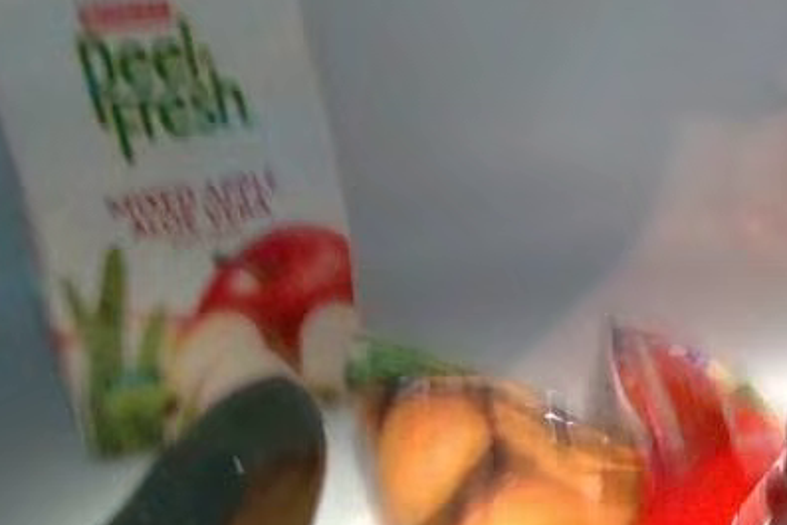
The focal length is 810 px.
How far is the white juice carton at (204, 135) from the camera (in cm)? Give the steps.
True size ≈ 6.4 cm
Endpoints: (24, 187), (320, 102)
Size in the image = √((320 - 24)² + (187 - 102)²) = 308 px
Depth = focal length · true size / size in the image = 810 · 6.4 / 308 = 16.8 cm
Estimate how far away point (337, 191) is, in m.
0.19
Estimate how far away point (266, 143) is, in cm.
18.1
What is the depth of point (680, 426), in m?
0.15
